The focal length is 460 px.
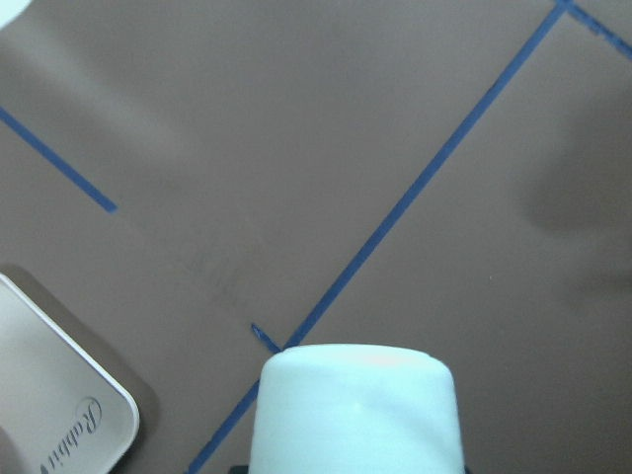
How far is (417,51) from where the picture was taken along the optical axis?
0.42 metres

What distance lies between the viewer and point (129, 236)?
1.405 feet

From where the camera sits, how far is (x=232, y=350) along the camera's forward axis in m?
0.42

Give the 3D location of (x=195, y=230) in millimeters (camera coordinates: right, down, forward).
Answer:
(-112, -8, 425)

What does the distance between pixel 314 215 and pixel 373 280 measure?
0.261 feet

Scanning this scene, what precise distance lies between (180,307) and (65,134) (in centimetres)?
19.9

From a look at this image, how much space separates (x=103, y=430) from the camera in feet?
1.37

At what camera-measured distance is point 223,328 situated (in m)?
0.42

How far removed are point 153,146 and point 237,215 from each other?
104 mm

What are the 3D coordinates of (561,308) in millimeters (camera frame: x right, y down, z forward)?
(213, 60, 399)

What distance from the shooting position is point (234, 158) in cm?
42.6

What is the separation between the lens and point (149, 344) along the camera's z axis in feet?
1.38

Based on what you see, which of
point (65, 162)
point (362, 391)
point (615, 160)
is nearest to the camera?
point (362, 391)

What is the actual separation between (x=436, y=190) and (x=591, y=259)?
145mm

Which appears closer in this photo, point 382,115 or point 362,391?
point 362,391

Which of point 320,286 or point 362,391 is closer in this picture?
point 362,391

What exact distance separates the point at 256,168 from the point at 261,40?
12.0 centimetres

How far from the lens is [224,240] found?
1.386ft

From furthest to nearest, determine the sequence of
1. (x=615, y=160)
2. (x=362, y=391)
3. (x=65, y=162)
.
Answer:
(x=65, y=162)
(x=615, y=160)
(x=362, y=391)

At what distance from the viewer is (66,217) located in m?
0.43

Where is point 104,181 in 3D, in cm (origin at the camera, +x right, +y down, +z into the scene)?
(-20.0, -5.5, 43.3)

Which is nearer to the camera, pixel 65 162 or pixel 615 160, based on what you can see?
pixel 615 160

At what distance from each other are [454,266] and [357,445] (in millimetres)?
332
